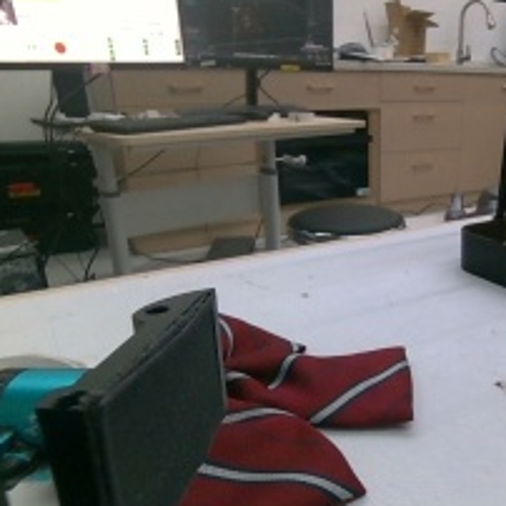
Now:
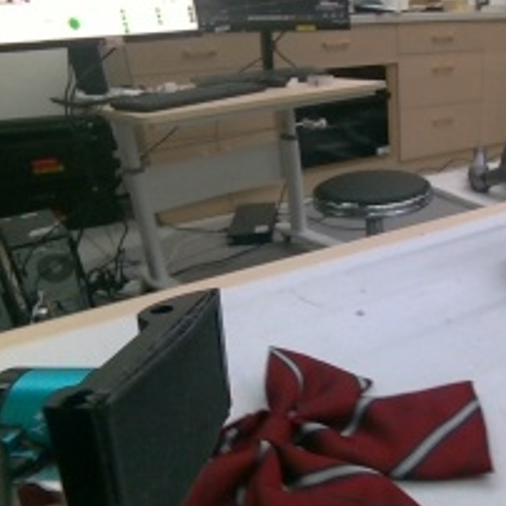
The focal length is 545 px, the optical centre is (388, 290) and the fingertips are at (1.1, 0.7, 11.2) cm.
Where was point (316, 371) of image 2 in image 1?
[249, 334]
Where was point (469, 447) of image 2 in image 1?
[391, 398]
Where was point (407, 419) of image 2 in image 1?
[331, 372]
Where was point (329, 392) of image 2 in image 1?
[259, 350]
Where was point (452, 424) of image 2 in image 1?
[376, 379]
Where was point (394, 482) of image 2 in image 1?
[312, 425]
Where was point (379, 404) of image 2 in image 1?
[305, 360]
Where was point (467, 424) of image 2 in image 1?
[391, 380]
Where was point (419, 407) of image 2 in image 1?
[345, 363]
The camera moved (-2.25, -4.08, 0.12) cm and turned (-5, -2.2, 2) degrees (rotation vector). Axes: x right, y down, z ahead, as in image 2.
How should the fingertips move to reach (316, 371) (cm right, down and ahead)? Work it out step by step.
Same point in image 1: (249, 334)
Lens distortion: small
Corrected for the turn = (249, 334) rotated by (5, 2.2, -2) degrees = (272, 291)
Disparity in y = 291 − 371 = -80 px
Pixels from centre = 291 − 290 = 1 px
Depth = (focal length × move down − pixels from centre × move ahead) / disparity = (545 × (-4.08) − 1 × 0.12) / (-80) = (-2223.6 − 0.12) / (-80) = -2223.72 / (-80) = 27.8 cm
Right of the camera = (x − centre x) × depth / focal length = (316 − 388) × 27.8 / 545 = -3.7 cm
Down from the camera = (y − centre y) × depth / focal length = (371 − 290) × 27.8 / 545 = 4.1 cm
From the fingertips = (right, down, depth) − fingertips = (-3.7, 4.1, 27.8) − (1.1, 0.7, 11.2) = (-4.8, 3.4, 16.6) cm
Between the fingers? no
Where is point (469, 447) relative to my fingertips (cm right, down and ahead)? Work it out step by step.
Same point in image 1: (391, 398)
Lens distortion: small
Corrected for the turn = (391, 398) rotated by (5, 2.2, -2) degrees = (415, 349)
Disparity in y = 349 − 447 = -98 px
Pixels from centre = 349 − 290 = 59 px
Depth = (focal length × move down − pixels from centre × move ahead) / disparity = (545 × (-4.08) − 59 × 0.12) / (-98) = (-2223.6 − 7.08) / (-98) = -2230.68 / (-98) = 22.8 cm
Right of the camera = (x − centre x) × depth / focal length = (469 − 388) × 22.8 / 545 = 3.4 cm
Down from the camera = (y − centre y) × depth / focal length = (447 − 290) × 22.8 / 545 = 6.6 cm
From the fingertips = (right, down, depth) − fingertips = (3.4, 6.6, 22.8) − (1.1, 0.7, 11.2) = (2.3, 5.9, 11.6) cm
Between the fingers? no
